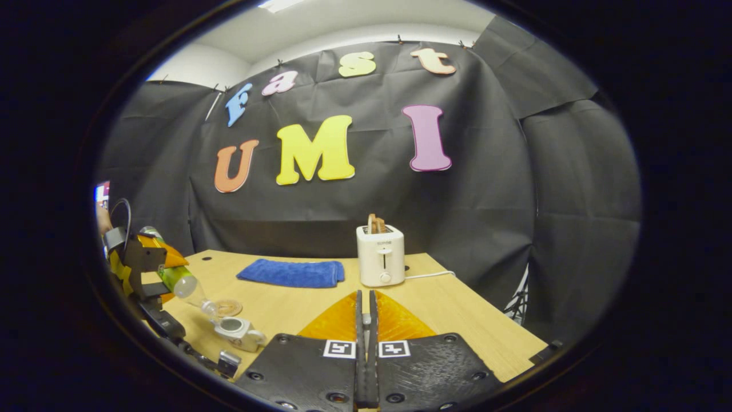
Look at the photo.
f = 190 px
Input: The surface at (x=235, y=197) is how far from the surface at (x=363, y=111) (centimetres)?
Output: Looks like 78.8 cm.
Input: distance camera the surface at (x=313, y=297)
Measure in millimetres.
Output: It's roughly 450 mm from the lens.
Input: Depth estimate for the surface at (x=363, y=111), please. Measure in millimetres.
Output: The depth is 676 mm.
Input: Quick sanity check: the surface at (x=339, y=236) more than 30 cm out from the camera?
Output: Yes.
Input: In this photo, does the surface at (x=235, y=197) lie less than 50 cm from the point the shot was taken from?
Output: No.
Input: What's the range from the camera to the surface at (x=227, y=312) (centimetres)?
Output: Close to 31.1 cm.
